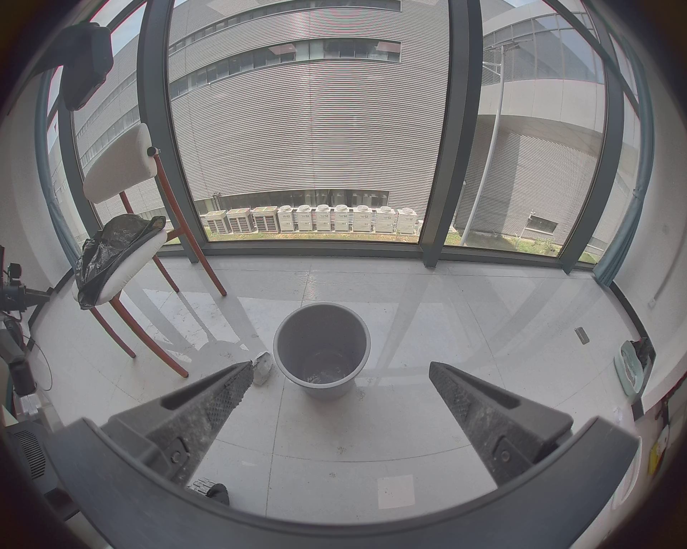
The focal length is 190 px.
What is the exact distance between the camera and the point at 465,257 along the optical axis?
48.2cm

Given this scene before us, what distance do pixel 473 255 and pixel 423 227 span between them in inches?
7.15

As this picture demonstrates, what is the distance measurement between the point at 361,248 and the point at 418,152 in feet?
0.896

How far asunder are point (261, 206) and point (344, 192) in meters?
0.226

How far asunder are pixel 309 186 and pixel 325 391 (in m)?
0.426

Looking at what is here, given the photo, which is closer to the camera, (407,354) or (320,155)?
(407,354)

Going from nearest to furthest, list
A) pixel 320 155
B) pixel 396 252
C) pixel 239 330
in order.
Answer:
pixel 239 330 → pixel 320 155 → pixel 396 252

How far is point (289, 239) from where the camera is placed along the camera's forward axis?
51.4 cm

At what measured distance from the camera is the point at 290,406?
8.86 inches

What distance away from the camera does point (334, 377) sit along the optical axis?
10.30 inches

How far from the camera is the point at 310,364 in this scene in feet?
0.884

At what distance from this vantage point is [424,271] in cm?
45.5

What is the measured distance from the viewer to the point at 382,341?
12.16 inches

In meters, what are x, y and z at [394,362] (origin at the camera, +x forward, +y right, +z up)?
(0.278, 0.083, -0.141)

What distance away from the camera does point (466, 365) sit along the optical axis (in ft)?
0.867

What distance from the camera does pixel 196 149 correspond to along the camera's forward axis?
34.8 cm

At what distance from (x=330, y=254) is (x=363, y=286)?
0.449ft

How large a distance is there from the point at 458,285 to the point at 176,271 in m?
0.788

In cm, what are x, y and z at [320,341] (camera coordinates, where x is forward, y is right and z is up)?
(26.7, -3.4, -9.9)

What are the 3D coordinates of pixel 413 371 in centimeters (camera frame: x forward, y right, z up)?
(26.5, 11.3, -15.4)

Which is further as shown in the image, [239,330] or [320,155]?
[320,155]

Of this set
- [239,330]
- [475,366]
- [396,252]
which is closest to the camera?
[475,366]
